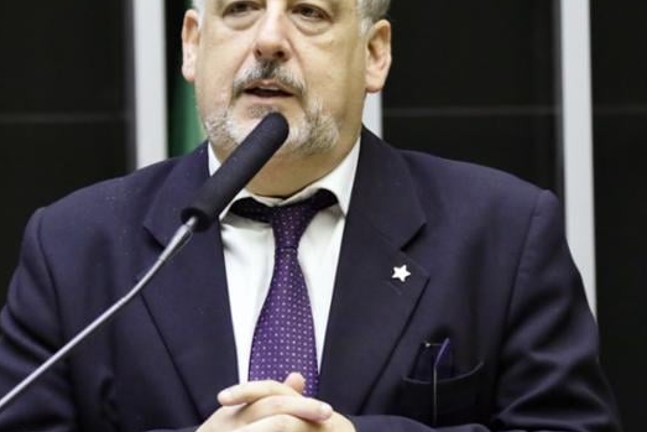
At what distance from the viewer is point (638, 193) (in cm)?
930

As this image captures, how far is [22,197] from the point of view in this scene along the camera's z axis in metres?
9.06

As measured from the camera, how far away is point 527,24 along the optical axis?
30.4 ft

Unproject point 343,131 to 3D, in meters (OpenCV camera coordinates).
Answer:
(0.03, -0.11, 4.45)

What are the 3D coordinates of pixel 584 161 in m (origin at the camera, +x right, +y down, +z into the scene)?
(0.70, -0.15, 9.05)

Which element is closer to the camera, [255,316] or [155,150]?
[255,316]

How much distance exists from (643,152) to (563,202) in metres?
0.31

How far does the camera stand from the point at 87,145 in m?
9.11

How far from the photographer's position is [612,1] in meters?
9.24

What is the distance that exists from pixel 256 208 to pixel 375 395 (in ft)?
1.33

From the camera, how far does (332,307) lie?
421 cm

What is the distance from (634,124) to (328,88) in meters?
4.95

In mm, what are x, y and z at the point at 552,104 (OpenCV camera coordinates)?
(626, -304, 9259)

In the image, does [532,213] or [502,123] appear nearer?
[532,213]

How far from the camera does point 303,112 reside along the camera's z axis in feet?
14.3

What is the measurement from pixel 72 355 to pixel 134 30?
464 centimetres

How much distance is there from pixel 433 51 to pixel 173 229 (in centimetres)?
489

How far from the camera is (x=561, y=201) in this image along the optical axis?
30.2 feet

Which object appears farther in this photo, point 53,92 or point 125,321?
point 53,92

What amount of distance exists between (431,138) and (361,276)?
197 inches

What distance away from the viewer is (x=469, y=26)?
924cm
